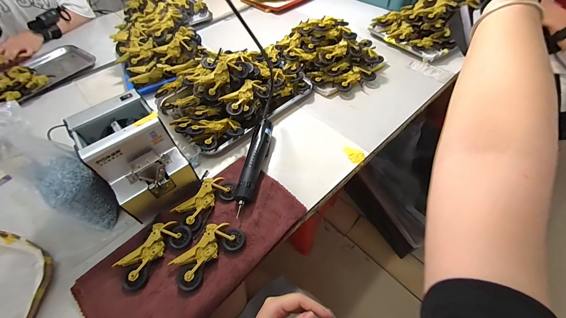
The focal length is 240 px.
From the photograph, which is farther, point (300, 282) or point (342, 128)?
point (300, 282)

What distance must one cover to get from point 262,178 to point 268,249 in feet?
0.453

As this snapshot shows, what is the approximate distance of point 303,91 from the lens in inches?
24.93

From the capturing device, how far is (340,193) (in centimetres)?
125.6

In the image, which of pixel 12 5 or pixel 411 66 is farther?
pixel 12 5

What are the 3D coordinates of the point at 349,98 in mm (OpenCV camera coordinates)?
(173, -158, 627)

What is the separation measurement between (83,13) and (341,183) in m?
1.150

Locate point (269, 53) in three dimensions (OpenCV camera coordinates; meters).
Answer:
(-0.041, -0.312, 0.709)

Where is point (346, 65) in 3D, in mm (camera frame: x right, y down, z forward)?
(169, -247, 636)

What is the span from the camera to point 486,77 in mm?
229

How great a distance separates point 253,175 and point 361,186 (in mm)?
910

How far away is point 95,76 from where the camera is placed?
0.742m

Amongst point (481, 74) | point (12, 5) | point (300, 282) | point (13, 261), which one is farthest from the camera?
point (300, 282)

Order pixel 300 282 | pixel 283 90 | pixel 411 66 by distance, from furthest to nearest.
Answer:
pixel 300 282, pixel 411 66, pixel 283 90

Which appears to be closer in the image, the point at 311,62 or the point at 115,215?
the point at 115,215

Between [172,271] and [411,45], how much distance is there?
0.817 metres

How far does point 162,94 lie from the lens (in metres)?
0.636

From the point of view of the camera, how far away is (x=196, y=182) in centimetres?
47.0

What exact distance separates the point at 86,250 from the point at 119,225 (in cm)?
5.7

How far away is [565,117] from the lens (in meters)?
0.826

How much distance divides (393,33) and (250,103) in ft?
1.725

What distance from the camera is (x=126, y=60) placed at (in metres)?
0.666

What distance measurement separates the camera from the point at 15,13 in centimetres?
79.4
